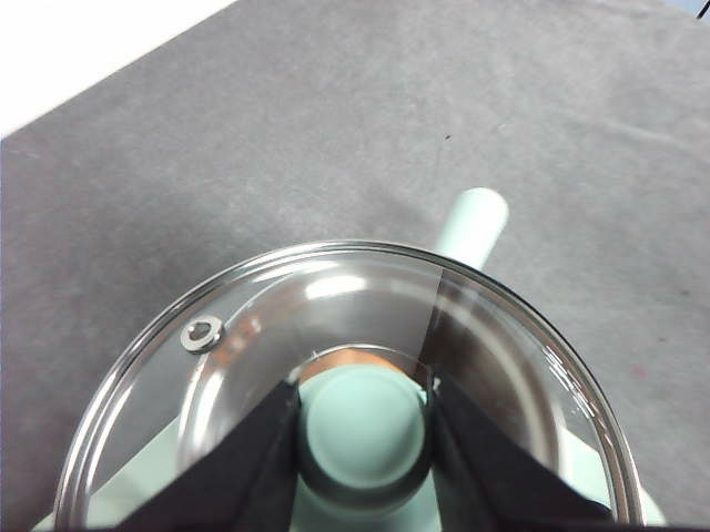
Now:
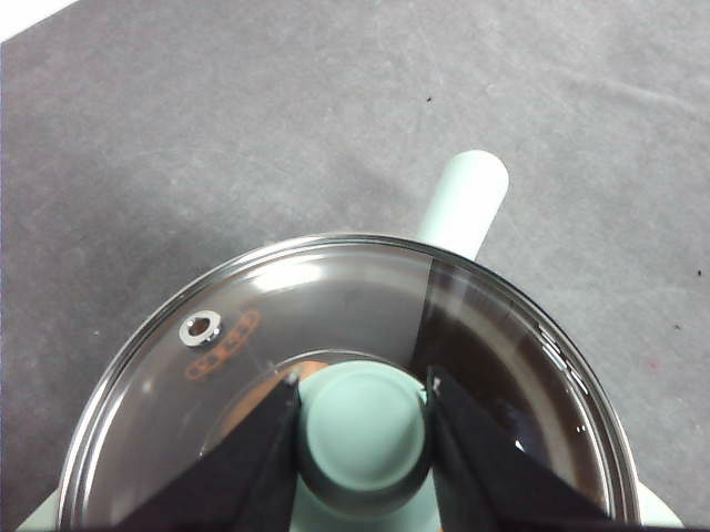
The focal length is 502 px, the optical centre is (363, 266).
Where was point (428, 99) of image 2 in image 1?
[447, 136]
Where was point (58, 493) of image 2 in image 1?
moved
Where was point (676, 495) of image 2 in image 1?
[655, 483]
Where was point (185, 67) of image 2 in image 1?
[241, 108]
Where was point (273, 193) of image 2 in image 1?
[313, 216]
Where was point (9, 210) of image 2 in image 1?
[97, 225]
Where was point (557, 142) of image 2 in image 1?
[560, 175]
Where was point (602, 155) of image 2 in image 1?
[601, 188]
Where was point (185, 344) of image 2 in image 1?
moved
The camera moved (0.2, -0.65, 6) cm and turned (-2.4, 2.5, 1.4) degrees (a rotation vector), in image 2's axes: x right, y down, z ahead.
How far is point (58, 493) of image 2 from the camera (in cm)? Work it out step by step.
Same point in image 1: it moved, so can't triangulate
Estimated depth ≈ 13.8 cm
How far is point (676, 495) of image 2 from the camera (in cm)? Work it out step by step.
Same point in image 1: (655, 483)
Lens distortion: small
With the camera's turn undone = (655, 483) rotated by (2.4, -2.5, -1.4) degrees = (627, 447)
Shift in x = 627 - 676 = -49 px
Pixels from centre = 627 - 363 = 264 px
Depth = (focal length × move right - pixels from centre × move ahead) / shift = (502 × 0.2 - 264 × 6) / (-49) = (100.4 - 1584) / (-49) = -1483.6 / (-49) = 30.3 cm
